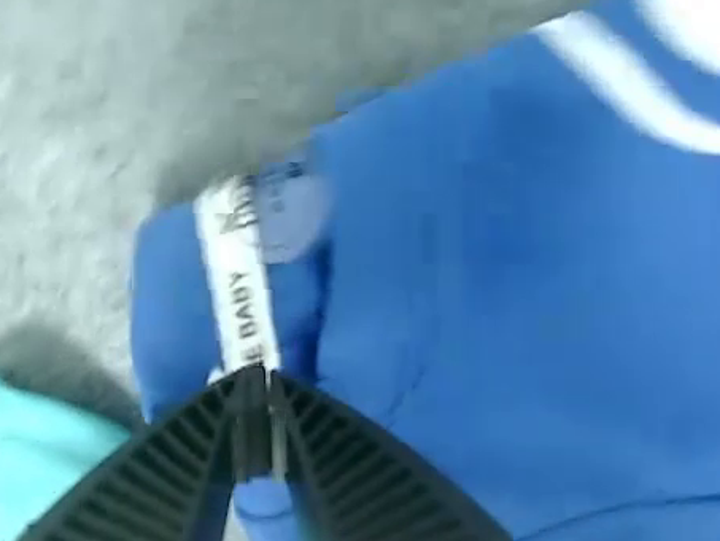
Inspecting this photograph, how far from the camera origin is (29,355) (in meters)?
0.17

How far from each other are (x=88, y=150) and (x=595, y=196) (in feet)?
0.37

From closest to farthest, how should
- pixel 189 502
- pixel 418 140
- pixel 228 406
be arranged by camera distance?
pixel 189 502 → pixel 228 406 → pixel 418 140

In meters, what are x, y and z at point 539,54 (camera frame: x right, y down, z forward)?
(0.038, -0.046, 0.155)

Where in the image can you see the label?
[237,287]

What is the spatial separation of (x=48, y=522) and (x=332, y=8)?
0.376 ft

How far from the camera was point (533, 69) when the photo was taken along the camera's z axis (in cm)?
15.4

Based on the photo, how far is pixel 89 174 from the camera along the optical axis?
16.1 cm

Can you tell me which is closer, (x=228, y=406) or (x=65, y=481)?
(x=228, y=406)

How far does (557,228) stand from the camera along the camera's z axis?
0.16 meters

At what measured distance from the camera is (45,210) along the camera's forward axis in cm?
16.3

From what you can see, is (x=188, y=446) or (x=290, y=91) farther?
(x=290, y=91)

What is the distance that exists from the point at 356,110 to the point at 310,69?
14 millimetres

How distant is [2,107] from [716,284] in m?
0.17

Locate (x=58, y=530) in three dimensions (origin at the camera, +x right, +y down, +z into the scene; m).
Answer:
(-0.037, 0.032, 0.087)

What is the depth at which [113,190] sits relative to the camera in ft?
0.53

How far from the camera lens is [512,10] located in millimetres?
156

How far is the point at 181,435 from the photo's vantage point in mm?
109
